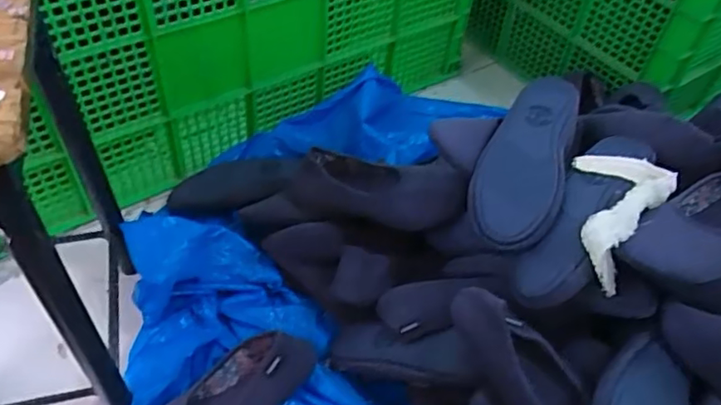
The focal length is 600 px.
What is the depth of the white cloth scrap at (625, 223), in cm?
67.4
